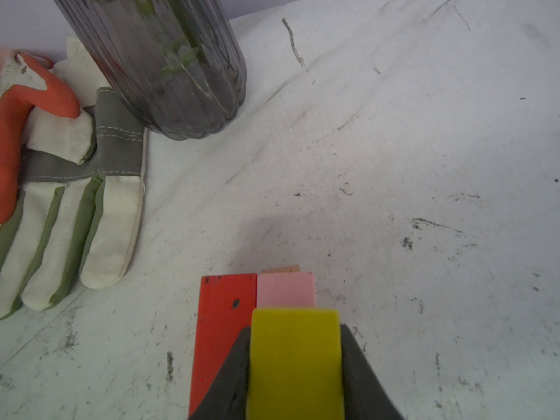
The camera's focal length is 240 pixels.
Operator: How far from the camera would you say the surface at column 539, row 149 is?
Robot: 6.8in
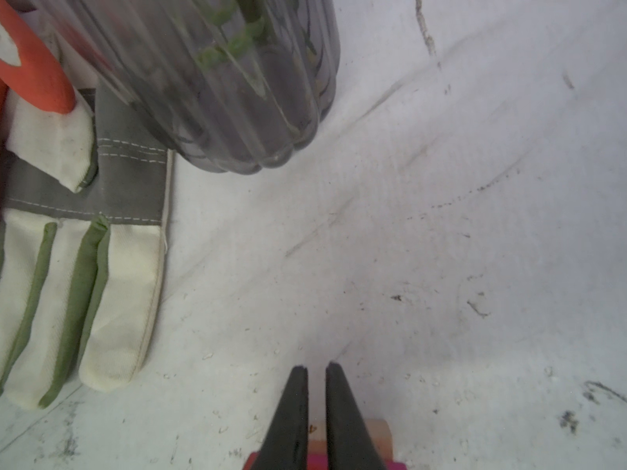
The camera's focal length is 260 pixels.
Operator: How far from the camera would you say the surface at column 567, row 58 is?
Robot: 5.5in
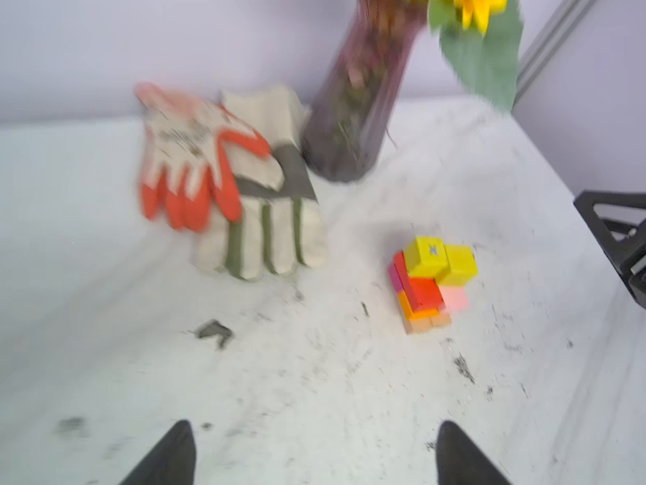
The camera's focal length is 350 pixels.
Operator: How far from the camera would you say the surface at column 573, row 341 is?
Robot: 16.8in
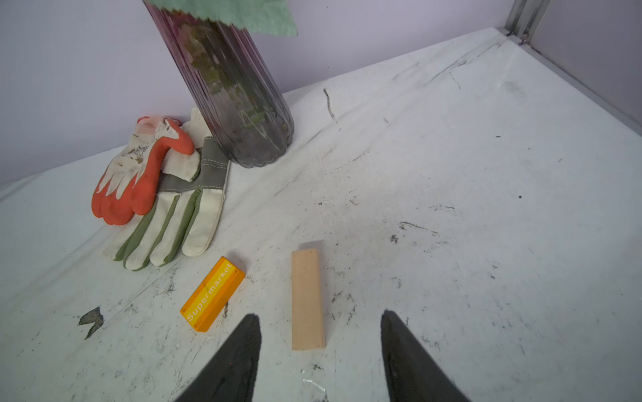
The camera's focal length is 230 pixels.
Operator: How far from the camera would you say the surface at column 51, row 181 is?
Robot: 15.2in
